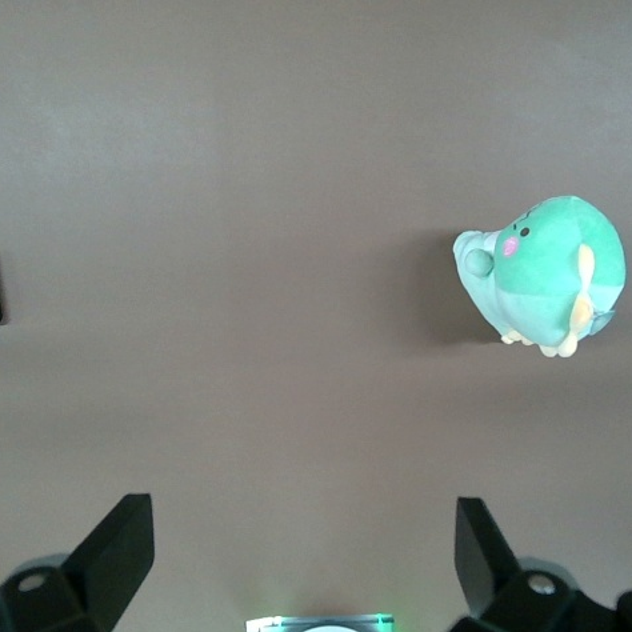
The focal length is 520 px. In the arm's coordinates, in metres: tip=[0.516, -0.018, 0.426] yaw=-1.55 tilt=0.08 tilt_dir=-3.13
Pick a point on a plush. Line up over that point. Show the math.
Plush: at (543, 279)
Going straight down, the gripper lands at: (330, 299)
Offset right in the image ≈ 0.173 m
Offset up in the image ≈ 0.041 m
Image right, in the arm's axes = (cos(yaw), sin(yaw)) = (cos(-1.55), sin(-1.55)) = (0.021, -1.000)
Image up, in the arm's axes = (-sin(yaw), cos(yaw)) = (1.000, 0.021)
Move = offset right × image right + offset up × image up = 0.173 × (0.021, -1.000) + 0.041 × (1.000, 0.021) = (0.045, -0.172) m
Goal = tip + move = (0.516, -0.018) + (0.045, -0.172) = (0.561, -0.190) m
Distance to move = √(0.045² + (-0.172)²) = 0.178 m
Already lined up (within 0.02 m)? 0.178 ≥ 0.02, so no
